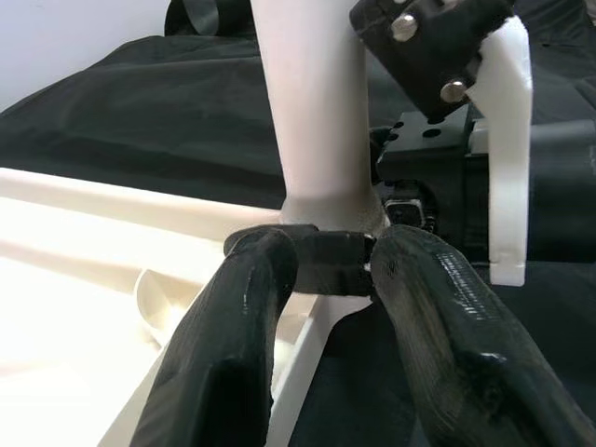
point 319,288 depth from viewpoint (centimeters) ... 12.9
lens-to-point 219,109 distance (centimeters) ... 37.8
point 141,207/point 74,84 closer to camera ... point 141,207
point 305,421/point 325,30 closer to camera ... point 325,30
